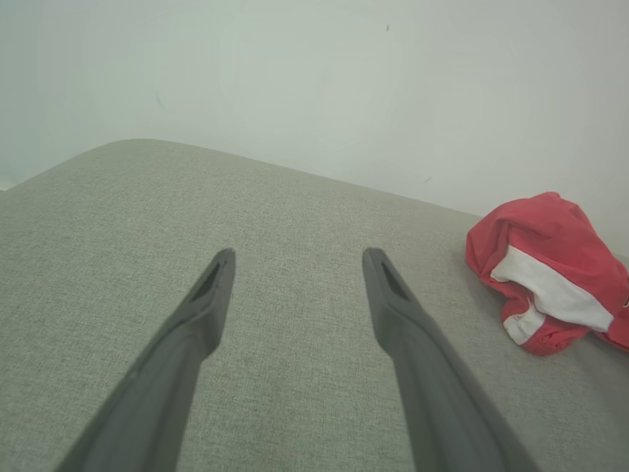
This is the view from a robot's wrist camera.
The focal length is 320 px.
Q1. What distance separates point x=45, y=438 from the camera? Use m. Tell me briefly.
A1. Roughly 0.153 m from the viewpoint.

Q2. What distance separates point x=176, y=31 from the camera? Use m. Tell me briefly.
A2. Roughly 0.589 m from the viewpoint.

Q3. What distance separates point x=112, y=37 from the camera? Use m. Tell me briefly.
A3. Roughly 0.590 m from the viewpoint.

Q4. What distance separates point x=156, y=188 from the camera? Use m. Tell me briefly.
A4. Roughly 0.357 m from the viewpoint.

